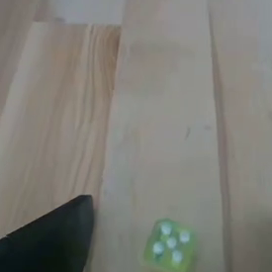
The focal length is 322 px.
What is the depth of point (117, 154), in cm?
12.3
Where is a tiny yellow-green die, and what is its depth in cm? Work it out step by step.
Location: (169, 247)
Edges: (149, 238), (192, 257)
Span in the image = √((192 − 149)² + (257 − 238)²) = 47 px
Actual span ≈ 1.5 cm
Depth = focal length × actual span ÷ span in the image = 322 × 1.5 ÷ 47 = 10.3 cm
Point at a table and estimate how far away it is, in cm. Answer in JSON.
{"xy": [45, 121], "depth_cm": 12.9}
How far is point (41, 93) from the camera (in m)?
0.14
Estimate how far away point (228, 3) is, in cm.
16.9
